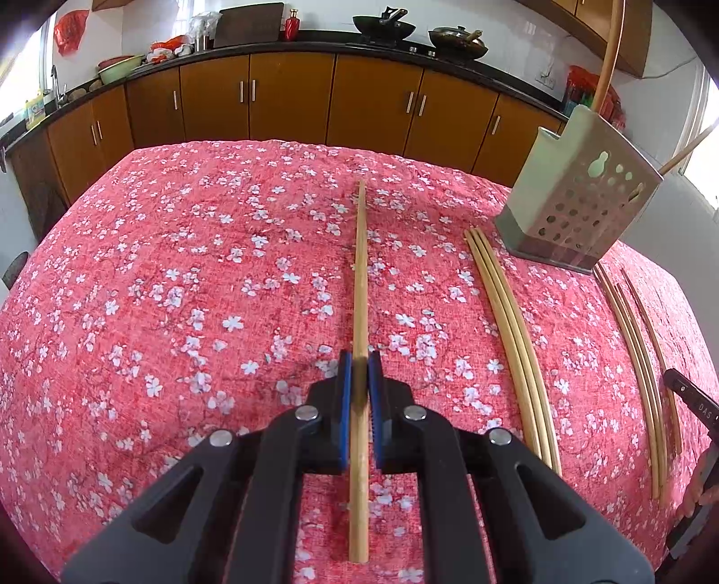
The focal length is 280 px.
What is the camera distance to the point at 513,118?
1.01 m

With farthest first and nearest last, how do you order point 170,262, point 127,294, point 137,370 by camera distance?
point 170,262
point 127,294
point 137,370

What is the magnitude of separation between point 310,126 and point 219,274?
124.6 cm

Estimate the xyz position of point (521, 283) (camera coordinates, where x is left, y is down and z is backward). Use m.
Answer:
(-0.129, -0.008, -0.193)

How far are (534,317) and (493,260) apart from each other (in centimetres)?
5.6

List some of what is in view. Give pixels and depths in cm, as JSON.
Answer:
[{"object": "red flowered cloth", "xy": [179, 292], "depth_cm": 14.1}, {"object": "perforated grey utensil holder", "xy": [579, 207], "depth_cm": 16.6}]

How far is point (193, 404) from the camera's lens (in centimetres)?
10.5

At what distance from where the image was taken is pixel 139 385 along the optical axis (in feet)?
0.33

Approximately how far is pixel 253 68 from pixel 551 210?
130.7 cm

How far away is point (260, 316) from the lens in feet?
0.46

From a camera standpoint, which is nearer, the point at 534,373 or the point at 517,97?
the point at 534,373

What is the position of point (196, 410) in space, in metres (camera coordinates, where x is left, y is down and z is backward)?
(0.075, 0.054, -0.103)

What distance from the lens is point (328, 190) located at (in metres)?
0.23

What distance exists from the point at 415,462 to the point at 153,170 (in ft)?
1.14

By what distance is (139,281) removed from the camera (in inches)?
5.47

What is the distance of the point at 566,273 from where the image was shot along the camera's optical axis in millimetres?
218

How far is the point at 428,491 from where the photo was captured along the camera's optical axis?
4.9cm

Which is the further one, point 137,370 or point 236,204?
point 236,204
